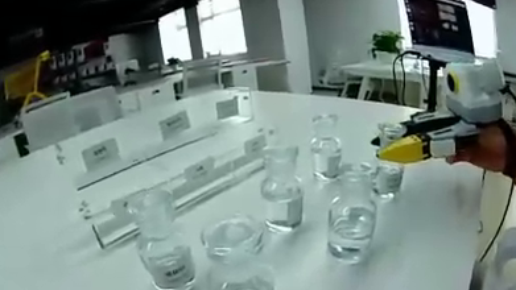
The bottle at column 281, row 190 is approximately 1.6 in in width.
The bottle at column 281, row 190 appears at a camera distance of 11.0 in.
